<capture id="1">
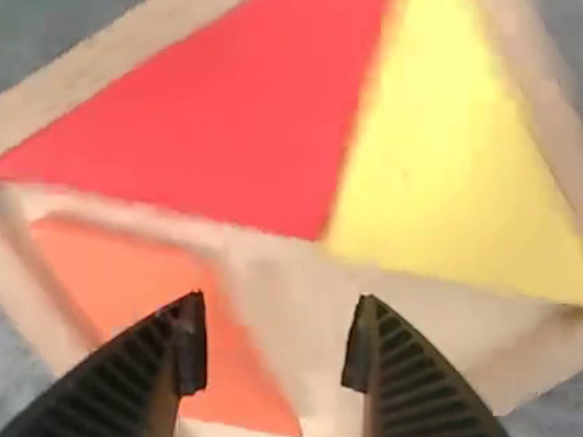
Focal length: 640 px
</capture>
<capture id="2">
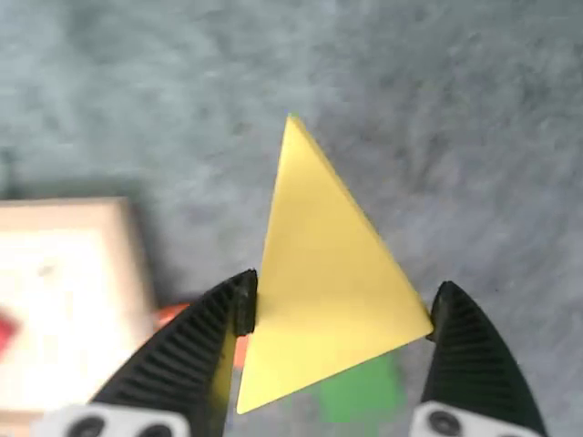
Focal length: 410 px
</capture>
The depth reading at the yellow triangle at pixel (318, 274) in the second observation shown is eleven centimetres.
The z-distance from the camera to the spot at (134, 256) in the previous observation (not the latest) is fourteen centimetres.
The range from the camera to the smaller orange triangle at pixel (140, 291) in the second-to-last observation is fourteen centimetres.
